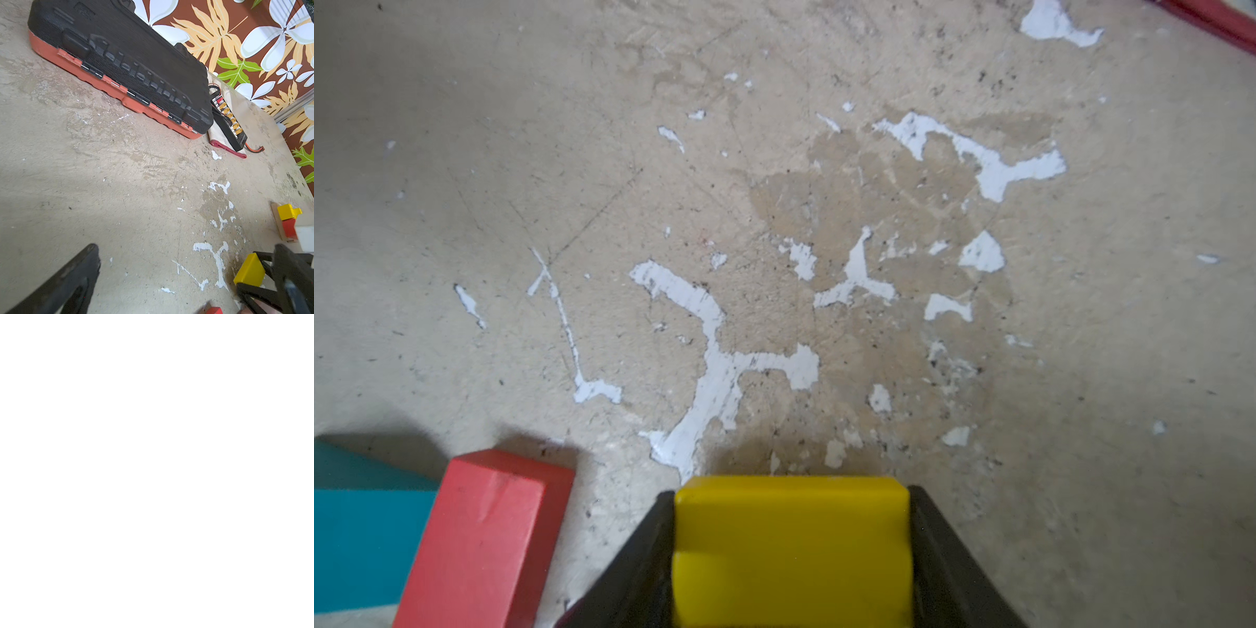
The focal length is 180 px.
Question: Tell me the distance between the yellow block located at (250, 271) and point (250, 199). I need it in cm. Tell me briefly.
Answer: They're about 15.8 centimetres apart.

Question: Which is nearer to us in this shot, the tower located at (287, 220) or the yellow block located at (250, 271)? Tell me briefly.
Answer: The yellow block is the nearer one.

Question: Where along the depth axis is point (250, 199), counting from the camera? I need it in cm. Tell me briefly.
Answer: 35.0 centimetres, roughly.

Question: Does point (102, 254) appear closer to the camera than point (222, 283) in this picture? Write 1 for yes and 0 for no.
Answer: 1

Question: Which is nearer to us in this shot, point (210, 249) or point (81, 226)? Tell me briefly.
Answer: Point (81, 226) sits closer.

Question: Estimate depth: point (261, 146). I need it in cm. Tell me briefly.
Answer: 51.7 centimetres, roughly.

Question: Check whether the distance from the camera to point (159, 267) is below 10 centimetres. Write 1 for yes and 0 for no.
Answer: 0

